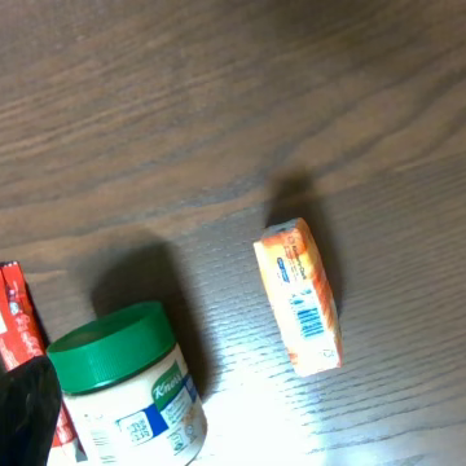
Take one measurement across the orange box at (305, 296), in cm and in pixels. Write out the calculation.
Physical span ≈ 3.0 cm
Endpoints: (272, 307), (329, 289)
Span in pixels = √((329 - 272)² + (307 - 289)²) = 60 px
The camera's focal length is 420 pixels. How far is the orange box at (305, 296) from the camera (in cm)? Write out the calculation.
Distance from the camera = focal length × physical span / span in pixels = 420 × 3.0 / 60 = 21.0 cm
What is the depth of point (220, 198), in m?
0.259
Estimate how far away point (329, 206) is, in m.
0.255
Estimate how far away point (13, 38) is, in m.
0.256
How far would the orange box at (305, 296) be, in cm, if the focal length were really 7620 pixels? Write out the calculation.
Distance from the camera = focal length × physical span / span in pixels = 7620 × 3.0 / 60 = 381.0 cm
